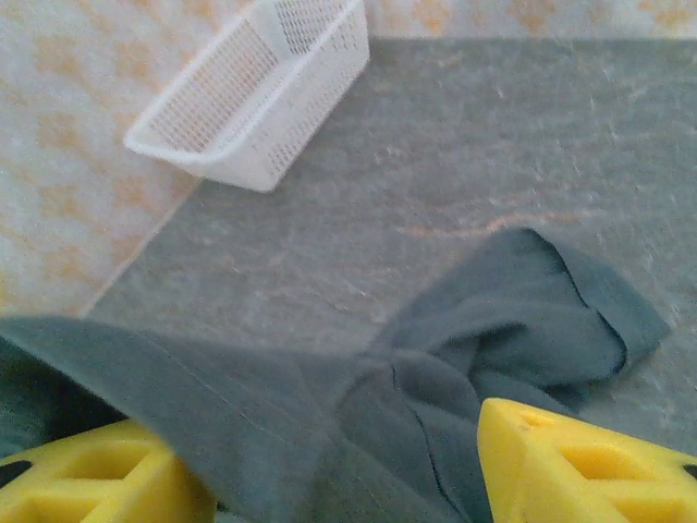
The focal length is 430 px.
Where along the depth axis is the spot at pixel (81, 328), counting from the camera? Roughly is fine. Write numbers in words. Answer: three inches
Tell which is farther away: the spot at pixel (468, 340) or the spot at pixel (51, 121). Answer: the spot at pixel (51, 121)
The spot at pixel (173, 417) — depth? Roughly is fine. Write numbers in words. Answer: three inches
